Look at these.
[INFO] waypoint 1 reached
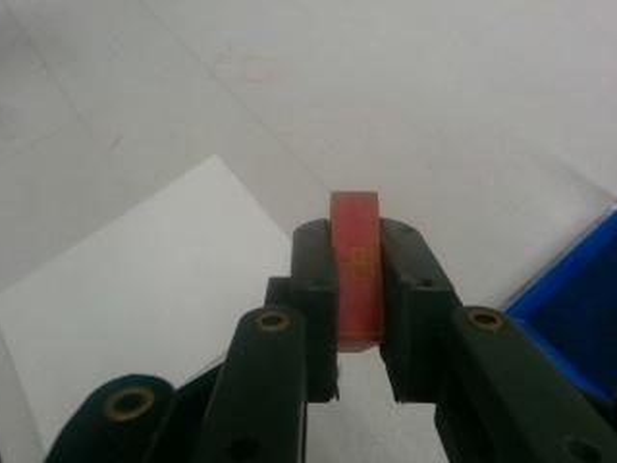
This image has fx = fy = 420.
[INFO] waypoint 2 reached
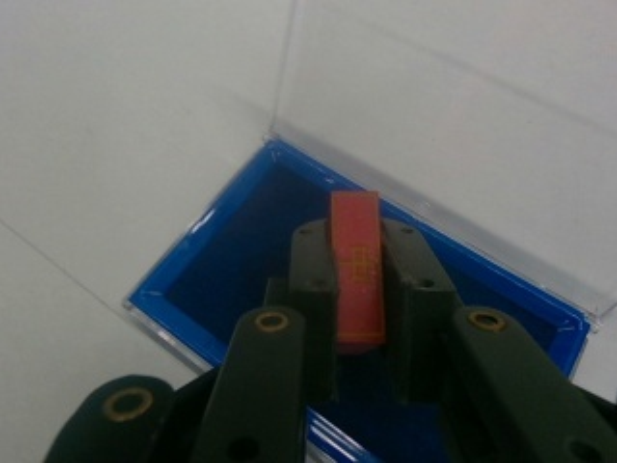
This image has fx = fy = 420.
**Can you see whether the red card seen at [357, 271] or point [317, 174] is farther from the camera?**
My answer is point [317, 174].

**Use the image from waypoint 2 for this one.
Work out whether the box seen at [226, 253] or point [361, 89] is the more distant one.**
That would be point [361, 89].

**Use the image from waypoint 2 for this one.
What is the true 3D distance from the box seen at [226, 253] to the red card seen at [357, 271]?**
Straight line: 2.8 inches.

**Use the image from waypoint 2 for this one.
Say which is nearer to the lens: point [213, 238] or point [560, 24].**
Pretty sure it's point [213, 238].

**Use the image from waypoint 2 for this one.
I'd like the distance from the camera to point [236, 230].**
It's about 6.1 inches away.

